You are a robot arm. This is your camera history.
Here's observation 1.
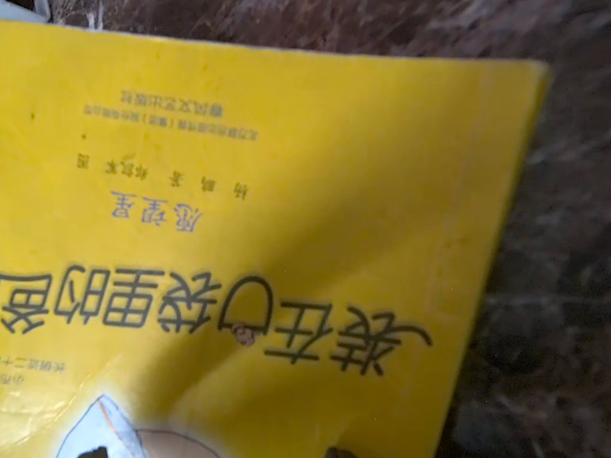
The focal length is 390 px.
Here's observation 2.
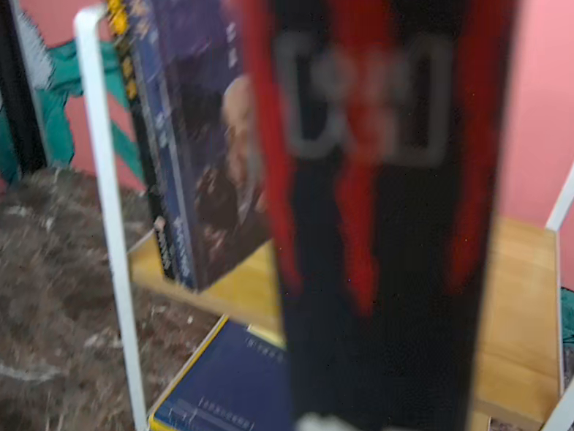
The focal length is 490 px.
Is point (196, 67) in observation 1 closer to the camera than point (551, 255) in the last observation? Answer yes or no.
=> yes
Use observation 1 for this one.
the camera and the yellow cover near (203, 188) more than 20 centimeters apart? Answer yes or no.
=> no
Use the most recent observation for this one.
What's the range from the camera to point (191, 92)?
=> 27.3 centimeters
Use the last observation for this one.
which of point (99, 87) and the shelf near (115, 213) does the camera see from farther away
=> the shelf near (115, 213)
